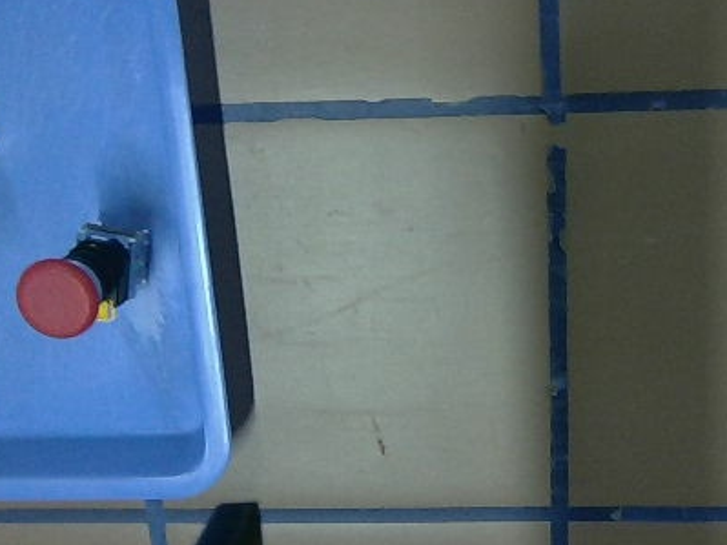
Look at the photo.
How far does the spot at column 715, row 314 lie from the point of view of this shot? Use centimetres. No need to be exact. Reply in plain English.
From the lens, the spot at column 715, row 314 is about 45 cm away.
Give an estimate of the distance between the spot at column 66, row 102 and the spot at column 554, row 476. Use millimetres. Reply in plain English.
The real-world distance between the spot at column 66, row 102 and the spot at column 554, row 476 is approximately 339 mm.
